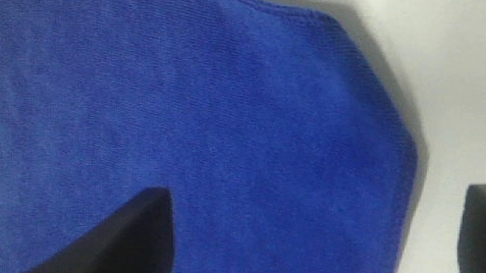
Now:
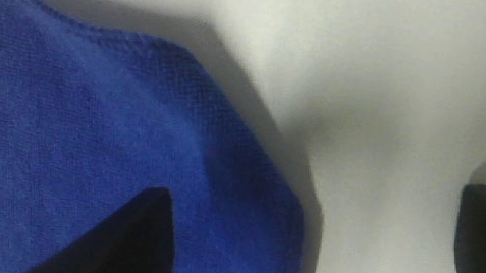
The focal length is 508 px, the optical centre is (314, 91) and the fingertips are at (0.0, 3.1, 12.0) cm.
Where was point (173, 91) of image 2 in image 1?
[329, 51]
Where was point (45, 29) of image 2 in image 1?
[227, 10]
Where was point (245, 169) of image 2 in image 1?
[377, 111]
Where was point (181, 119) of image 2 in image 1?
[330, 73]
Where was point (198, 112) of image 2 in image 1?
[345, 67]
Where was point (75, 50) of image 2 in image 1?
[250, 25]
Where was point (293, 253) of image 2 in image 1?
[408, 175]
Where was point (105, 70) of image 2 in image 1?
[273, 39]
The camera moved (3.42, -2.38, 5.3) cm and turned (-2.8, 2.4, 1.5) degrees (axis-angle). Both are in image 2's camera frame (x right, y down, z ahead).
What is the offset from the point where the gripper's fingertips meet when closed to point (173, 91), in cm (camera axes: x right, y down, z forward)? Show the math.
Match in image 1: (329, 51)
Lens distortion: small
With the camera's turn undone = (329, 51) rotated by (2.8, -2.4, -1.5) degrees = (306, 26)
Disparity in x = 306 - 173 = 133 px
Pixels from centre = 306 - 314 = -8 px
Depth = (focal length * move right - pixels from centre * move ahead) / disparity = (508 * 3.42 - (-8) * 5.3) / 133 = (1737.36 - (-42.4)) / 133 = 1779.76 / 133 = 13.4 cm
Right of the camera = (x - centre x) * depth / focal length = (173 - 314) * 13.4 / 508 = -3.7 cm
Down from the camera = (y - centre y) * depth / focal length = (91 - 91) * 13.4 / 508 = 0.0 cm
From the fingertips = (right, down, depth) - fingertips = (-3.7, 0.0, 13.4) - (0.0, 3.1, 12.0) = (-3.7, -3.1, 1.4) cm
Between the fingers? no
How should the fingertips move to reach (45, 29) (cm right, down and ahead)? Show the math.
Match in image 1: (227, 10)
Lens distortion: small
With the camera's turn undone = (227, 10) rotated by (2.8, -2.4, -1.5) degrees = (202, -14)
Disparity in x = 202 - 45 = 157 px
Pixels from centre = 202 - 314 = -112 px
Depth = (focal length * move right - pixels from centre * move ahead) / disparity = (508 * 3.42 - (-112) * 5.3) / 157 = (1737.36 - (-593.6)) / 157 = 2330.96 / 157 = 14.8 cm
Right of the camera = (x - centre x) * depth / focal length = (45 - 314) * 14.8 / 508 = -7.8 cm
Down from the camera = (y - centre y) * depth / focal length = (29 - 91) * 14.8 / 508 = -1.8 cm
From the fingertips = (right, down, depth) - fingertips = (-7.8, -1.8, 14.8) - (0.0, 3.1, 12.0) = (-7.8, -4.9, 2.8) cm
Between the fingers? no
